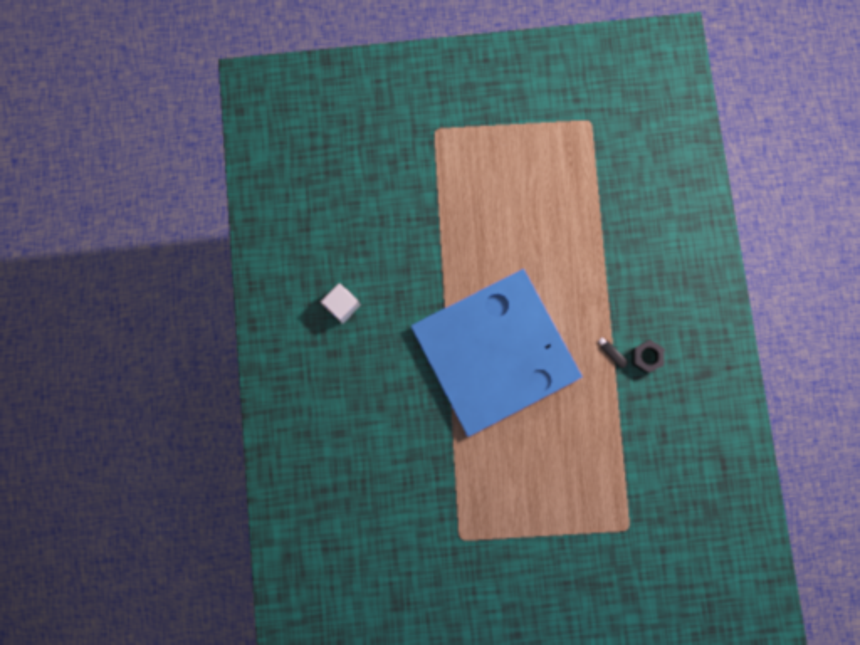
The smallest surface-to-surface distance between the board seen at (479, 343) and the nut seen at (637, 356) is 0.072 m.
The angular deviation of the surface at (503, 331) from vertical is 90 deg.
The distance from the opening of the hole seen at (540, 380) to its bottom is 0.006 m.
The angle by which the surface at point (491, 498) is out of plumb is 90 deg.
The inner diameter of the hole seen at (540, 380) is 0.030 m.
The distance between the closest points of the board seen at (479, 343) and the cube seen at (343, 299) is 0.077 m.
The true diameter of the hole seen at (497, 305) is 0.033 m.
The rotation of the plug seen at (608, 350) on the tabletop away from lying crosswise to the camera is 48 deg.
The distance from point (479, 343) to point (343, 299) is 0.192 m.
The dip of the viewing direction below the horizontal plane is 82 deg.
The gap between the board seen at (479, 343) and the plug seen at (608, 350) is 0.043 m.
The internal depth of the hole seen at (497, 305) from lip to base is 0.009 m.
